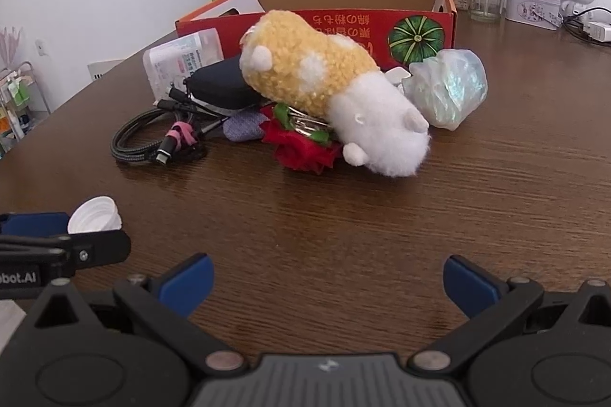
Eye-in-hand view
* **lens-to-yellow-white plush distance:** 8.6 inches
* **the yellow-white plush length estimate:** 5.2 inches
* **3D dist the crumpled plastic bag at (447, 87) to the red flower at (303, 152):** 4.6 inches
* **depth of the crumpled plastic bag:** 9.6 inches
